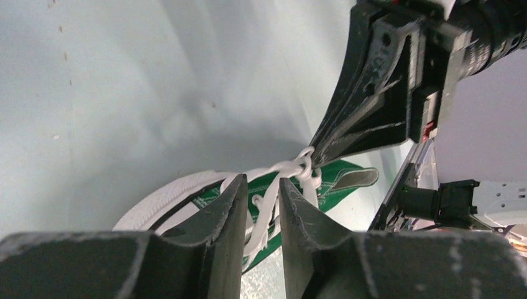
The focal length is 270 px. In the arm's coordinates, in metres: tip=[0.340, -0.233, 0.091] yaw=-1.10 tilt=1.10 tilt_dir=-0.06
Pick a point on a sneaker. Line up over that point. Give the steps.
Sneaker: at (150, 211)
Going straight down, the gripper lands at: (187, 172)
Gap right in the image ≈ -0.035 m
Gap up in the image ≈ -0.021 m
Image right, in the arm's axes = (cos(yaw), sin(yaw)) = (cos(-1.10), sin(-1.10)) = (0.454, -0.891)
Image up, in the arm's axes = (-sin(yaw), cos(yaw)) = (0.891, 0.454)
Move = gap right · image right + gap up · image up = -0.035 · (0.454, -0.891) + (-0.021) · (0.891, 0.454) = (-0.035, 0.022) m
Goal = tip + move = (0.340, -0.233) + (-0.035, 0.022) = (0.305, -0.211) m
Distance to move = √((-0.035)² + 0.022²) = 0.041 m
Lined up to begin with (within 0.02 m)? 0.041 ≥ 0.02, so no
